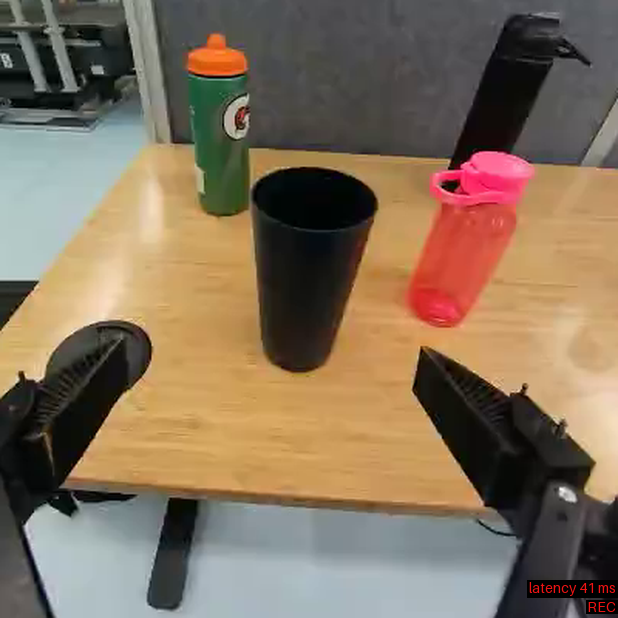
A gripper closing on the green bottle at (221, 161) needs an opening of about 7.3 cm.
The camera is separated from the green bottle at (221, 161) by 47.7 cm.
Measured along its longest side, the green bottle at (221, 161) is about 21.8 cm.
